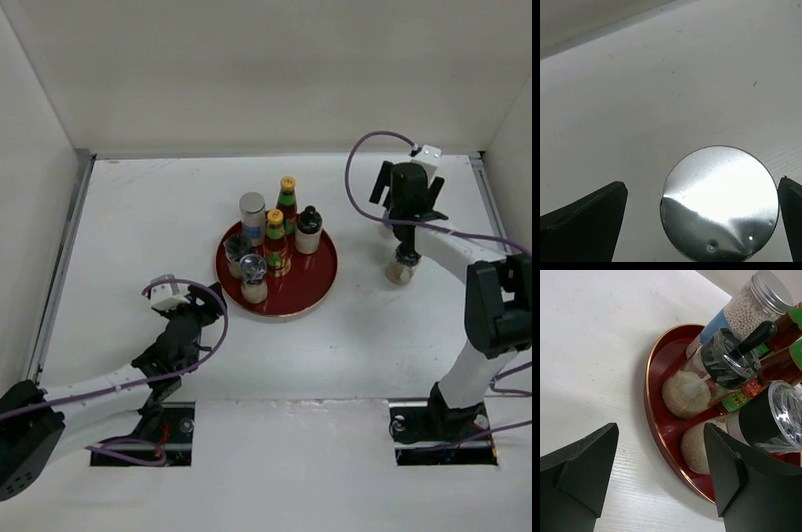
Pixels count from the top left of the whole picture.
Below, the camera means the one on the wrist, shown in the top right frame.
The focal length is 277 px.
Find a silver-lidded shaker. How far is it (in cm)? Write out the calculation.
Pixel: (720, 204)
Endpoints: (660, 205), (778, 205)
Apparent span = 778 - 660 = 118 px
True span ≈ 5.6 cm
Distance = focal length × true span / apparent span = 277 × 5.6 / 118 = 13.1 cm
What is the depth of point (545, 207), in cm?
28.9
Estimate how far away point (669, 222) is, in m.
0.129
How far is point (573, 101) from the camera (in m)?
0.324
